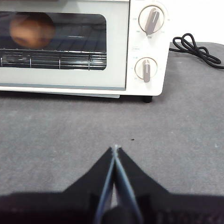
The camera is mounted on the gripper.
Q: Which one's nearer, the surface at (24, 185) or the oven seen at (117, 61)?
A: It's the surface at (24, 185).
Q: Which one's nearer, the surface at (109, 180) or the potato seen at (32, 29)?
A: It's the surface at (109, 180).
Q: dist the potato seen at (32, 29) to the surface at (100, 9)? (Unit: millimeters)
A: Roughly 111 mm.
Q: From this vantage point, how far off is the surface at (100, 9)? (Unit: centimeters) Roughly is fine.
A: Somewhere near 30 cm.
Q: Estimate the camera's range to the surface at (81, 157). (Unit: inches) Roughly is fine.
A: Close to 11 in.
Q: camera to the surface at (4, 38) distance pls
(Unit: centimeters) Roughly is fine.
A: Looks like 34 cm.
